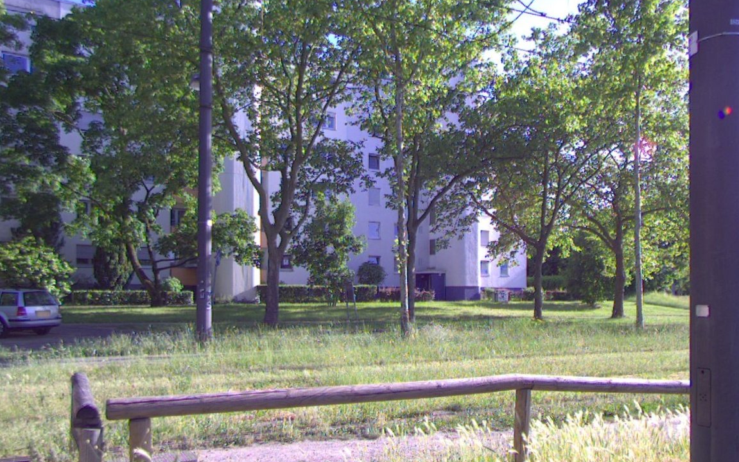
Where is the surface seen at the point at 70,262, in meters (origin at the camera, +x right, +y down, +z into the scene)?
(-17.12, 1.79, 36.64)

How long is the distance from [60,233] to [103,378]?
3471 cm

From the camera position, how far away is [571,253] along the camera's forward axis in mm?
50254

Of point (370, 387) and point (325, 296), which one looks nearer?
point (370, 387)

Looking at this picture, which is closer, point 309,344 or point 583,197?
point 309,344

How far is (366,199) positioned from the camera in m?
53.1

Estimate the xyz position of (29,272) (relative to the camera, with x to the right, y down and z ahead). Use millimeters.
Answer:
(-18414, 2204, 34633)

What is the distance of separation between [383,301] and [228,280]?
10.5 metres

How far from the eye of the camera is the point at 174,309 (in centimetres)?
2957

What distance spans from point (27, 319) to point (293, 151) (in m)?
10.1

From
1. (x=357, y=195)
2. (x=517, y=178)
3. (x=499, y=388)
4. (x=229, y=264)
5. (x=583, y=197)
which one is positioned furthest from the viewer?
(x=357, y=195)

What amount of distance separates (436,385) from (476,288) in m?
46.2

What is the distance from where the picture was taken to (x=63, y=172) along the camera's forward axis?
3764cm

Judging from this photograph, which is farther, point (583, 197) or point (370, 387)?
point (583, 197)

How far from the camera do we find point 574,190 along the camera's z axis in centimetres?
3469

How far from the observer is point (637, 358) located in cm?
1132

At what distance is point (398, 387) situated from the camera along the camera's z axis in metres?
8.35

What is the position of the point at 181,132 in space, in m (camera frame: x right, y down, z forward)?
(-7.05, -3.51, 24.26)

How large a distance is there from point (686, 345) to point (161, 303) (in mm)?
31319

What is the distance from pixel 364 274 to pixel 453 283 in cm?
825

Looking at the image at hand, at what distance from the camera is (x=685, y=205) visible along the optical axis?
3.50m

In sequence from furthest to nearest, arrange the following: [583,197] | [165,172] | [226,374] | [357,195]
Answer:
1. [357,195]
2. [583,197]
3. [165,172]
4. [226,374]

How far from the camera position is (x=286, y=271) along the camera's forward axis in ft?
159
